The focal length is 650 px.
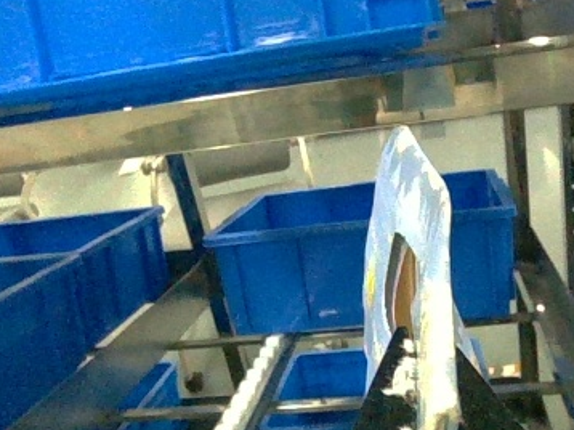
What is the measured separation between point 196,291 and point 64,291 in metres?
0.31

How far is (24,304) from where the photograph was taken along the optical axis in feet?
3.04

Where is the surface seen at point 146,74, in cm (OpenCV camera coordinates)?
(-9.7, -9.9, 46.4)

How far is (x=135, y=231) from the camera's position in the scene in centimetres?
125.7

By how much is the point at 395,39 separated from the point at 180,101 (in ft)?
0.50

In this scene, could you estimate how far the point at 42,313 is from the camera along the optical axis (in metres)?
0.97

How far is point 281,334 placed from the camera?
1.03 metres

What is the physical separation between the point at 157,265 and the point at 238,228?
10.98 inches

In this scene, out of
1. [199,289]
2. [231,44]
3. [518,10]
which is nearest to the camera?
[231,44]

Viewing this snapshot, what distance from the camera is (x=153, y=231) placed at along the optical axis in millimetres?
1320

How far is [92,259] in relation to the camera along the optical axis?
110.8 centimetres

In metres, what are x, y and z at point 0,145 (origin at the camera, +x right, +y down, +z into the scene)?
(-0.209, -0.052, 0.498)

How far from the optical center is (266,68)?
45.8 centimetres

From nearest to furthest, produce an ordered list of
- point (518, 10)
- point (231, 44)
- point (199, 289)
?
point (231, 44) → point (518, 10) → point (199, 289)

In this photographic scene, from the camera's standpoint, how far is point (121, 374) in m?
1.01

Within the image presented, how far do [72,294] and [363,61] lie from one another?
0.75 metres

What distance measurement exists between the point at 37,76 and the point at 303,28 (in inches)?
7.81

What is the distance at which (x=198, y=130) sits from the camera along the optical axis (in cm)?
45.8

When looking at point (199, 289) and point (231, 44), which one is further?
point (199, 289)

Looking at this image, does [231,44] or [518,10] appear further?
[518,10]

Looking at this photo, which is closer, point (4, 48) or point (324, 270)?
point (4, 48)

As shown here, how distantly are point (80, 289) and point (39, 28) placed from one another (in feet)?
2.20

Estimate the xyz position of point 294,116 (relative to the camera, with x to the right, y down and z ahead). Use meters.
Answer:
(0.006, -0.068, 0.440)
